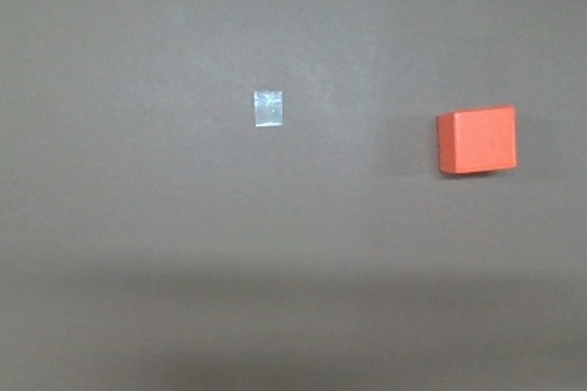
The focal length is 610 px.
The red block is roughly 5.9 centimeters across.
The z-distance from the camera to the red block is 48.1 centimeters.
